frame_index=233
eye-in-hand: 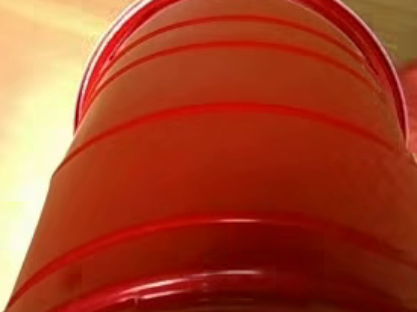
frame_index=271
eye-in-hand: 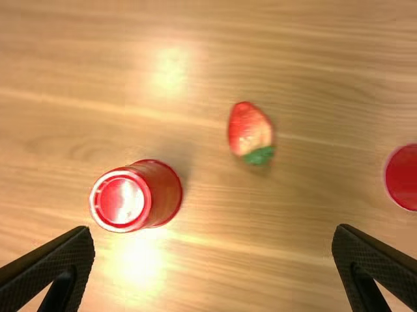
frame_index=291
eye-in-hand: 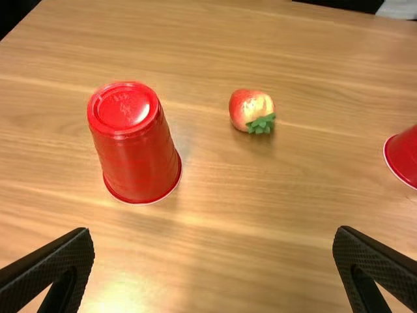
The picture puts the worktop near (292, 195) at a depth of 31.1 cm.
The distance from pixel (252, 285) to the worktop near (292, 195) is 11.6 cm.
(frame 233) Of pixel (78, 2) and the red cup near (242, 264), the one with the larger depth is pixel (78, 2).
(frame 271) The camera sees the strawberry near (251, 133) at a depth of 30.9 cm.
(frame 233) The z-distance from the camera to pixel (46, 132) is 29.3 cm.
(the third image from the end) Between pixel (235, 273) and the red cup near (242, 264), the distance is 0.1 cm.
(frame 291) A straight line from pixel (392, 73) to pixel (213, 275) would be 46.3 cm long.
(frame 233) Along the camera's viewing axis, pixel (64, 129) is 29.2 cm out.
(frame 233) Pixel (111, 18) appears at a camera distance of 28.3 cm.
